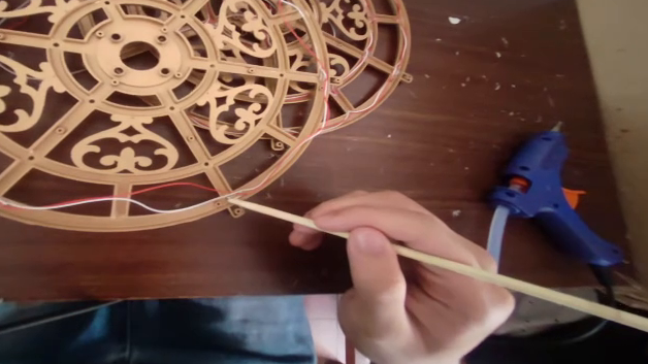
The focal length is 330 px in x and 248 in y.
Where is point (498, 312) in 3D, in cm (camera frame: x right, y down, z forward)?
(6.5, 6.6, 18.9)

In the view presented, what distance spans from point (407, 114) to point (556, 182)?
0.444ft

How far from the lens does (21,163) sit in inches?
5.31

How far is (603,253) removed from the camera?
362 millimetres

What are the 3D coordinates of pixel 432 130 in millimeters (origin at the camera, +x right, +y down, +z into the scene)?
(83, -59, 307)

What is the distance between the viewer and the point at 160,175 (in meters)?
0.18

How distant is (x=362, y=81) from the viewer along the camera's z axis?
27.9 centimetres

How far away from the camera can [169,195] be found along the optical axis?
0.20 meters

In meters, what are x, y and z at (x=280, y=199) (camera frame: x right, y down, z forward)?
(-0.030, 0.015, 0.233)

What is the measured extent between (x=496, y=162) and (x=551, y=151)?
0.140 feet

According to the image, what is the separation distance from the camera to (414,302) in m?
0.20

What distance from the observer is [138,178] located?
6.71 inches

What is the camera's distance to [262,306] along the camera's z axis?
1.294 feet

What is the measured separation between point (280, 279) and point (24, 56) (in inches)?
11.55

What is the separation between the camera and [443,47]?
1.038ft
